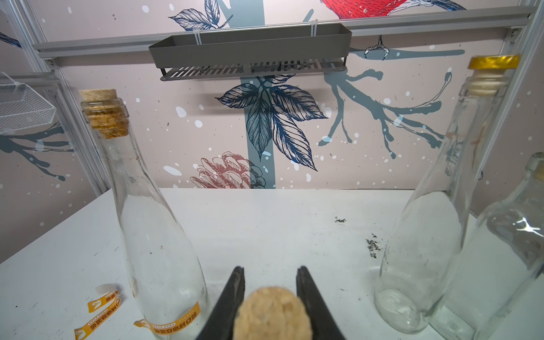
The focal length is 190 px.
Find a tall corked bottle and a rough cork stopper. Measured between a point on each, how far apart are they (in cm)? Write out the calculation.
Tall corked bottle: pixel (163, 265), depth ≈ 19.9 cm
Rough cork stopper: pixel (272, 316), depth ≈ 6.6 cm
Difference across the image ≈ 12.2 cm
Depth difference = 19.9 - 6.6 = 13.3 cm
Distance = √(difference across the image² + depth difference²) = √(12.2² + 13.3²) = 18.0 cm
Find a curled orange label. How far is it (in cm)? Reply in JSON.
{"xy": [172, 327], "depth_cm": 22.2}
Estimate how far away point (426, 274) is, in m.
0.238
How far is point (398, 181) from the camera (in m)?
0.621
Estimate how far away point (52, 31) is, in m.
0.521
